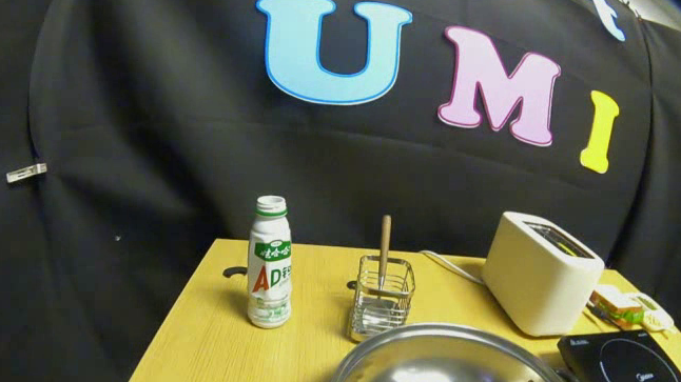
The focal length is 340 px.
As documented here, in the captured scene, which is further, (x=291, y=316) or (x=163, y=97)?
(x=163, y=97)

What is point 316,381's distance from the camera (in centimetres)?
33.5

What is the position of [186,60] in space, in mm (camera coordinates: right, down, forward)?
(-296, -327, 605)

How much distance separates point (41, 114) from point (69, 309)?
19.50 inches

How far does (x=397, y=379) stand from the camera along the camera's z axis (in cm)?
32.1

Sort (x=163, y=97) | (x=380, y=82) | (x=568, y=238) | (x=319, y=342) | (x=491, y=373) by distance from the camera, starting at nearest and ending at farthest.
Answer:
(x=491, y=373) → (x=319, y=342) → (x=568, y=238) → (x=163, y=97) → (x=380, y=82)

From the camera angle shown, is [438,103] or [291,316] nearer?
[291,316]

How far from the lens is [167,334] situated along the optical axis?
0.37 m

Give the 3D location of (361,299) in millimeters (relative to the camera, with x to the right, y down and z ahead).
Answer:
(29, 164, 437)

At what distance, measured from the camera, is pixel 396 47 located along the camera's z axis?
27.27 inches

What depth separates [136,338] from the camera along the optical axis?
2.108ft

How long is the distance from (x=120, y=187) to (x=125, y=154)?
83 mm

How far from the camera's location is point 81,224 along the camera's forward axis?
1.868 feet

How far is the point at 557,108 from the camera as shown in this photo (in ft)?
2.57

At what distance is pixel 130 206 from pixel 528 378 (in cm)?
78.6

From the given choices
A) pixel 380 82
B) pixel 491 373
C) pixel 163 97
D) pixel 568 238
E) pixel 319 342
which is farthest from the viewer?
pixel 380 82

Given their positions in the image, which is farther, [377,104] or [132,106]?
[377,104]

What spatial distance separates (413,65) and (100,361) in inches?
41.50

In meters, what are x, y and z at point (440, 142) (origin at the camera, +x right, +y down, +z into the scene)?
(0.235, -0.140, 0.787)

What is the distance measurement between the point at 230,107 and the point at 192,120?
0.269 feet

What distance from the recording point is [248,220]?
0.74 meters

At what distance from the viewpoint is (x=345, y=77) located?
2.284ft

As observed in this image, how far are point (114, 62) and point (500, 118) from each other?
88.2 centimetres
